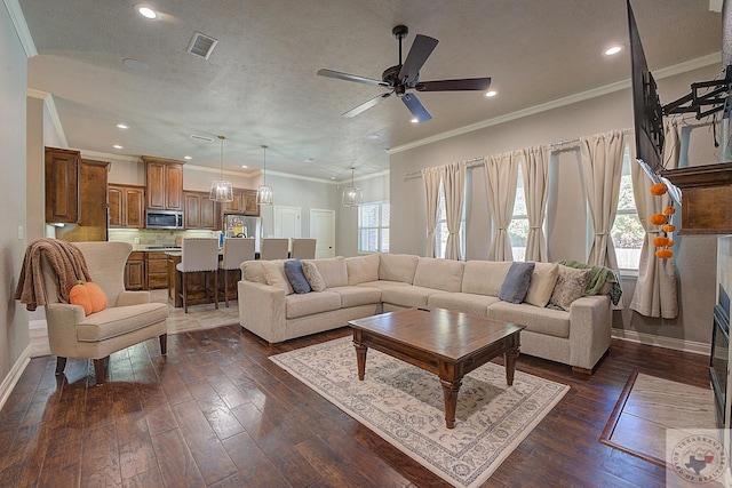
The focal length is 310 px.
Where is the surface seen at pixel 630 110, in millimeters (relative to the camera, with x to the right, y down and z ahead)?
(3108, -1571, 3621)

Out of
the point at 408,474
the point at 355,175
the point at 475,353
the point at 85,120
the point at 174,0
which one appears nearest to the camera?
the point at 408,474

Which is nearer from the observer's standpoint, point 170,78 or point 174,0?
point 174,0

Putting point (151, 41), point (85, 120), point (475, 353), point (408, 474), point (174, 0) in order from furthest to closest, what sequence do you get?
point (85, 120)
point (151, 41)
point (174, 0)
point (475, 353)
point (408, 474)

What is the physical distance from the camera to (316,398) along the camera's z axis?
2314 millimetres

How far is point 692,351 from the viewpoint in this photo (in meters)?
3.23

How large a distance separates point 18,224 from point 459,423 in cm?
404

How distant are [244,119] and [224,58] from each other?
1.67m

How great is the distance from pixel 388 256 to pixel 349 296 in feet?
4.75

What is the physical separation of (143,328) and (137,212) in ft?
17.4

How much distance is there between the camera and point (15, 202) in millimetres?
2660

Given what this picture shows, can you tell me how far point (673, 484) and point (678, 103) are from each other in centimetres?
235

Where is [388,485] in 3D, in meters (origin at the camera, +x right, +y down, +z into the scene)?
(0.11, 1.17, 1.50)

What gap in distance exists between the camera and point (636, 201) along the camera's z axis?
3494mm

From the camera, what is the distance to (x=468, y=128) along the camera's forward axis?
514 cm

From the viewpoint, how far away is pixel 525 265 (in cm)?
347

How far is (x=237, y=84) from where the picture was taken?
368 centimetres

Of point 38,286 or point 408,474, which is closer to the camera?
point 408,474

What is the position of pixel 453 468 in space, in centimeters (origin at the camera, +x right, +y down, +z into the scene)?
(46, 117, 161)

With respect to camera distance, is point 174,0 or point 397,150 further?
point 397,150

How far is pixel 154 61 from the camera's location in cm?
321

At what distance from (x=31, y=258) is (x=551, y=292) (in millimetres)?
4705

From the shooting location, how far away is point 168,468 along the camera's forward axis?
1601 millimetres
